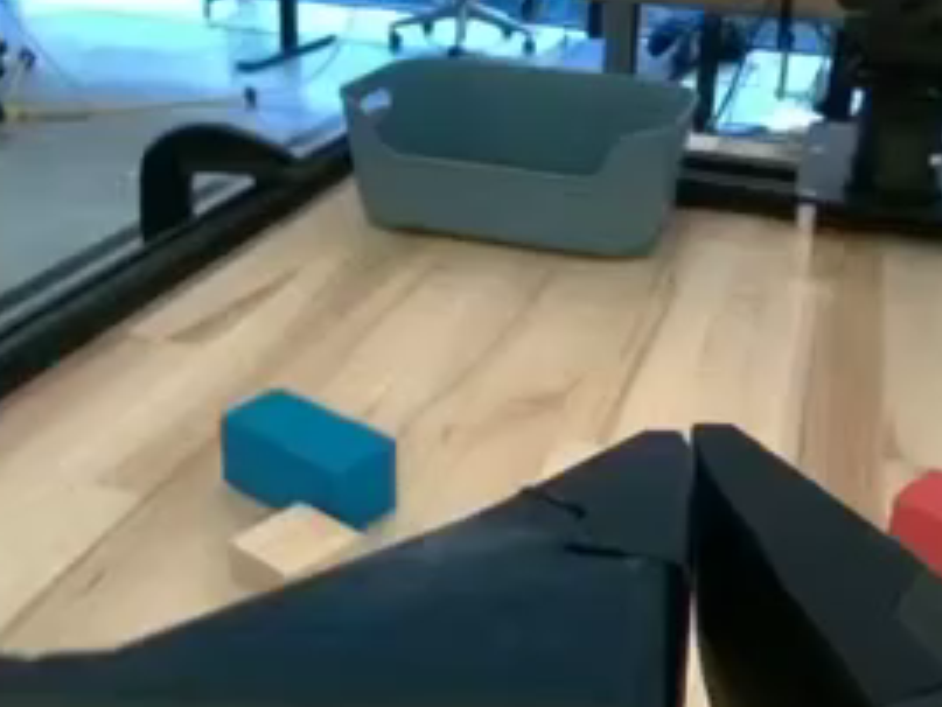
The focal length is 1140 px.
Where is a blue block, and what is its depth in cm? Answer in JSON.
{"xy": [302, 456], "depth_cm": 39.2}
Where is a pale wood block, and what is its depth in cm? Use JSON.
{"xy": [295, 544], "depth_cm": 37.2}
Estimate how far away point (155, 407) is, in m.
0.473
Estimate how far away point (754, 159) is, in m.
0.802
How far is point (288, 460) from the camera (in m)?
0.396
